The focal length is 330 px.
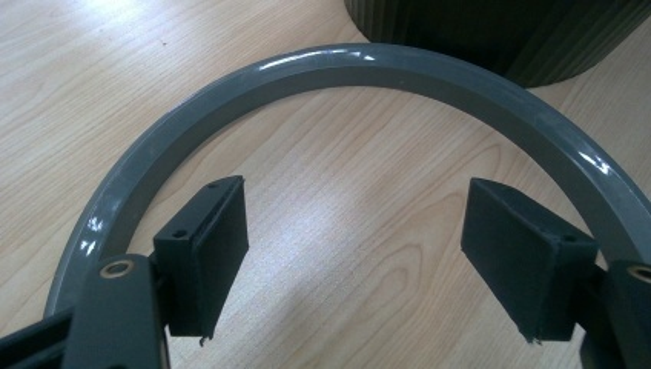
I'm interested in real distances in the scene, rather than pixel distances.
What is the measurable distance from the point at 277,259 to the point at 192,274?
0.283ft

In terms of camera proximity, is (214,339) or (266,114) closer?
(214,339)

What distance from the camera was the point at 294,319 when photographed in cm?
14.5

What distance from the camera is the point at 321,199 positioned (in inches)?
6.73

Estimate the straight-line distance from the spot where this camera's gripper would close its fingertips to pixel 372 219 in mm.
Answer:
56

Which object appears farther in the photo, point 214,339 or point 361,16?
point 361,16

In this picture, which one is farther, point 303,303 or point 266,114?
point 266,114

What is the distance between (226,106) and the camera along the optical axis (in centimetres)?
18.6

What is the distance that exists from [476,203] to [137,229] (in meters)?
0.155

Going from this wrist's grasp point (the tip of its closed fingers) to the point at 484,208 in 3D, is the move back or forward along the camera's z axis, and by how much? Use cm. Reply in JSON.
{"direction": "back", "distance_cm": 2.1}

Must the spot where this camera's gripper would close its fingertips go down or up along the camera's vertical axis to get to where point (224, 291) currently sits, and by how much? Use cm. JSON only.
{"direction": "down", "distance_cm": 2.2}

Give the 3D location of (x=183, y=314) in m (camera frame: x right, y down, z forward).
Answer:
(-0.032, 0.030, 0.075)

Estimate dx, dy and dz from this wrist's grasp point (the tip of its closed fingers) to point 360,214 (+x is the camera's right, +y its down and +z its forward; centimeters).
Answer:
(0.8, 0.9, 5.4)

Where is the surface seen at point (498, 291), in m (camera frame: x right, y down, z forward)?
(0.045, 0.028, 0.086)

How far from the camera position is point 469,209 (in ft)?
0.332

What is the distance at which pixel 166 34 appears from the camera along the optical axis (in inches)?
9.01

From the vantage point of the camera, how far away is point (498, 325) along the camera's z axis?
0.468 feet

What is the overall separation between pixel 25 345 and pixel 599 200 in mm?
208

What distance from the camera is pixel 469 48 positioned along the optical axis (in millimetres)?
182

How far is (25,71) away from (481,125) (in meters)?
0.289

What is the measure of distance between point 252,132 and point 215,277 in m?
0.121

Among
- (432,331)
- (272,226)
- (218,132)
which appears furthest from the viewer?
(218,132)

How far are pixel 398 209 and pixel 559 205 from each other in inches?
3.24

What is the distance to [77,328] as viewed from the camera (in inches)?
2.19

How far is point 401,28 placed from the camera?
0.193 meters

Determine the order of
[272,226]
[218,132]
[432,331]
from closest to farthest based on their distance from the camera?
[432,331] < [272,226] < [218,132]

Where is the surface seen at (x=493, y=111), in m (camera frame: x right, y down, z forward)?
(0.094, -0.040, 0.183)
